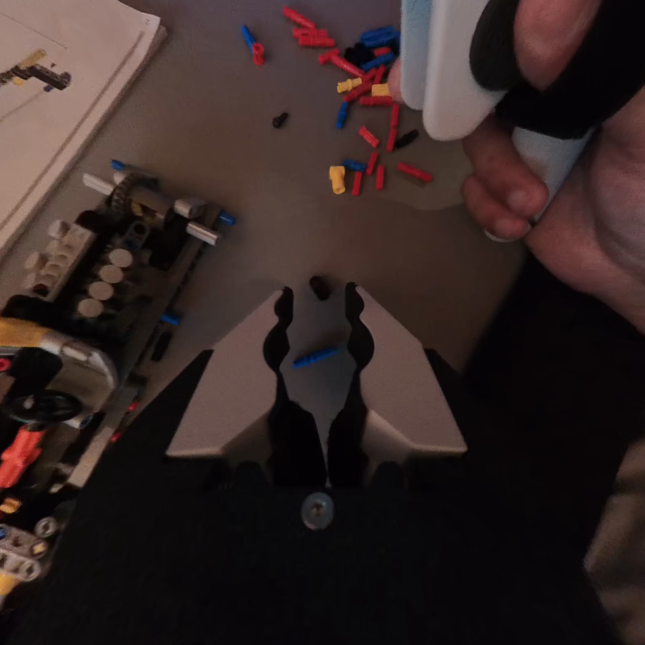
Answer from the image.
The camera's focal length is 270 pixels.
Q: Checking: how far is the point at (295, 199) from my camera right now (cm)?
A: 17 cm
Q: Quick one: depth of the point at (365, 184) (cm)?
A: 18 cm
Q: I want to know how far the point at (75, 115) is from the camera. Report lengths in cm.
A: 16 cm
Q: Identify the one closer to the camera: the point at (626, 590) or the point at (597, 145).
A: the point at (597, 145)
Q: depth of the point at (120, 114)
Report lengths in cm.
A: 16 cm
